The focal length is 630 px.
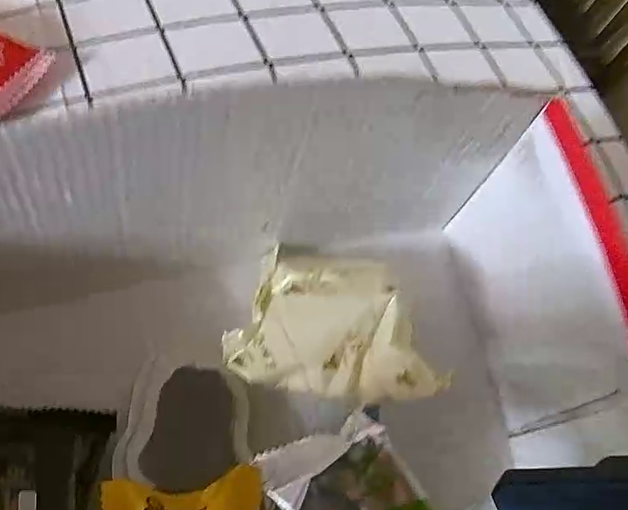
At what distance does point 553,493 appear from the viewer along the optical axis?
0.173 metres

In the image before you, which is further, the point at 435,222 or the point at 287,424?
the point at 435,222

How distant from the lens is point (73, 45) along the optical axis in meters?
0.304

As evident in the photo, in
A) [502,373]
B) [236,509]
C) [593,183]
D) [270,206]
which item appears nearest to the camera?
[236,509]

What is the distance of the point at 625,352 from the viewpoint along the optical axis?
191 millimetres

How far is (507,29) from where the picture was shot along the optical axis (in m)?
0.391

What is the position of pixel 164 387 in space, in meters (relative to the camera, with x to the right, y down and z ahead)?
(-0.055, 0.049, 0.227)

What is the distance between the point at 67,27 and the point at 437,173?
20.8cm

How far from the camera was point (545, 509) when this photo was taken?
17.6cm

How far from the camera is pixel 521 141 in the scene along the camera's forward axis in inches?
9.05

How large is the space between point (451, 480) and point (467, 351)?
0.058 m

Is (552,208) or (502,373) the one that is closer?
(552,208)

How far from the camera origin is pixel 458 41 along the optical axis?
1.216ft

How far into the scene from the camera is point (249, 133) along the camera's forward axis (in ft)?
0.633

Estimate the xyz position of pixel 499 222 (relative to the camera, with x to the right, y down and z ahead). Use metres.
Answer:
(0.078, -0.016, 0.257)

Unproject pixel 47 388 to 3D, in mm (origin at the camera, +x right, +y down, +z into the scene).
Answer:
(-102, 50, 225)

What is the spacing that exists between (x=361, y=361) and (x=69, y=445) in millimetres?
107

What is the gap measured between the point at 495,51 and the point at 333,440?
0.281m

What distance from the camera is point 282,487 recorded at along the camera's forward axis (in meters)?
0.191

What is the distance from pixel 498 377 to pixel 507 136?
107 mm

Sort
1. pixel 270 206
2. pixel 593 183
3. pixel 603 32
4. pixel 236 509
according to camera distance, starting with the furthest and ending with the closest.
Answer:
pixel 603 32 → pixel 270 206 → pixel 593 183 → pixel 236 509

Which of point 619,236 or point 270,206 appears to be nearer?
point 619,236

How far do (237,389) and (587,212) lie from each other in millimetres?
147
